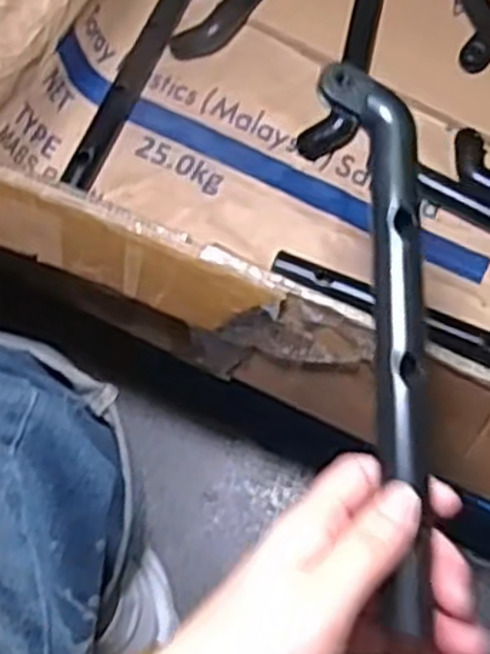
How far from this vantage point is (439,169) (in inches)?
27.67

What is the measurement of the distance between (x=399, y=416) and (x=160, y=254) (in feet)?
0.741

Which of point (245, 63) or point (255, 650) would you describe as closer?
point (255, 650)

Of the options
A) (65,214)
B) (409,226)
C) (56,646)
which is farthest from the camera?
(65,214)

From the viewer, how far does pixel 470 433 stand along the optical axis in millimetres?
579

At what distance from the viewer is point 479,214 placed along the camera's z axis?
0.695 meters

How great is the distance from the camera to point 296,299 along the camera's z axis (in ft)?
1.789

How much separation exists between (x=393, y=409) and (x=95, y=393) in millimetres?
313

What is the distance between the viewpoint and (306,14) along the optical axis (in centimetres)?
72.8

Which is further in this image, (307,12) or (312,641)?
(307,12)

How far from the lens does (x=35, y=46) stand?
25.14 inches

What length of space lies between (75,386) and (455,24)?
0.412 meters

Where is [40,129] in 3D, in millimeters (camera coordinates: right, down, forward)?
(-156, -152, 702)

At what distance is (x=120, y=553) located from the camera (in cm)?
64.1

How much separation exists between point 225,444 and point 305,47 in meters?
0.402

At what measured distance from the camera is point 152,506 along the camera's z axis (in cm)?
87.3

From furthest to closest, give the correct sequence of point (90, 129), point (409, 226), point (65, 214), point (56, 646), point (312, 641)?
1. point (90, 129)
2. point (65, 214)
3. point (56, 646)
4. point (409, 226)
5. point (312, 641)

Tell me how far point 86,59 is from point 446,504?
1.569ft

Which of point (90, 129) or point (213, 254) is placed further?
point (90, 129)

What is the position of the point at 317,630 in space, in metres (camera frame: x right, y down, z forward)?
(0.026, 0.107, 0.336)

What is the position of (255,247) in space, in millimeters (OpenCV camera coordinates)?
(8, -61, 697)

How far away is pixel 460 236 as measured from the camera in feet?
2.273

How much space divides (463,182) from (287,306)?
23.2cm
